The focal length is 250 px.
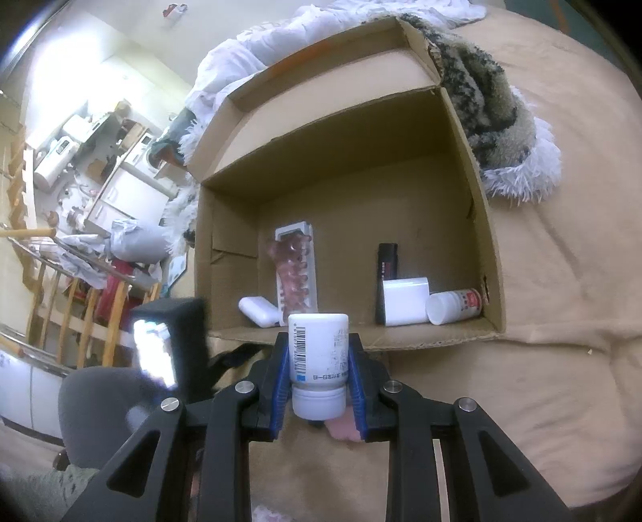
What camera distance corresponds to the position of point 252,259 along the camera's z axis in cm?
33.4

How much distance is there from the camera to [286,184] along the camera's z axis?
0.956 feet

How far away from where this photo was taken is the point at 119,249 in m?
1.43

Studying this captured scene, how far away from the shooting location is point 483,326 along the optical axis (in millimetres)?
141

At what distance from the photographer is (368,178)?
10.38 inches

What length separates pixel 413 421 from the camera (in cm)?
6.0

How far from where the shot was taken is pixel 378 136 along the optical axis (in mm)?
200

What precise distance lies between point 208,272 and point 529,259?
346 mm

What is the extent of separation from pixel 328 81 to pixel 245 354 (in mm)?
315

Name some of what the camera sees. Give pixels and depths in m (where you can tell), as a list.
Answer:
- open cardboard box (364, 333)
- furry patterned blanket (493, 104): 0.189 m
- wooden railing (68, 321)
- white bottle (318, 361): 0.101 m
- lit screen (165, 351): 0.124 m

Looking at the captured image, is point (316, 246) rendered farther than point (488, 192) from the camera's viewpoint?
Yes

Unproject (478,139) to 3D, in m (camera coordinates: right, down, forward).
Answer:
(0.182, -0.159, 0.208)

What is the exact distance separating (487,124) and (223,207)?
1.168 ft

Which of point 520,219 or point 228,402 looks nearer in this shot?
point 228,402

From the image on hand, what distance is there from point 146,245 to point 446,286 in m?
2.06

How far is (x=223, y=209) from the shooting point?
29.5 cm

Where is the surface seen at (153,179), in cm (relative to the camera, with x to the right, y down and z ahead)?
(-187.5, -111.1, 216.5)

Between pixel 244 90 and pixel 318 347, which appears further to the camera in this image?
pixel 244 90
